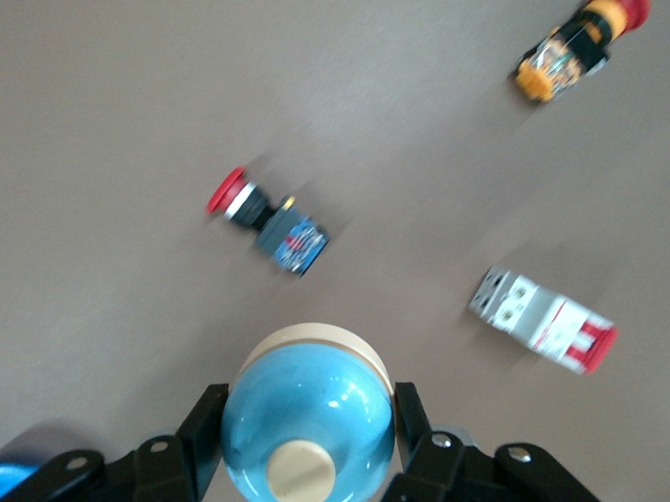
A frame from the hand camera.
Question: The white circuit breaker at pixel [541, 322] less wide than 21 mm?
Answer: no

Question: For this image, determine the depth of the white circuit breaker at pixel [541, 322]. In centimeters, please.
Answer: roughly 25.4 cm

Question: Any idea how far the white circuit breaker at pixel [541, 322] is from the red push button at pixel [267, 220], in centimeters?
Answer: roughly 18.7 cm

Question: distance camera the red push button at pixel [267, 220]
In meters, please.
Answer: roughly 0.268 m

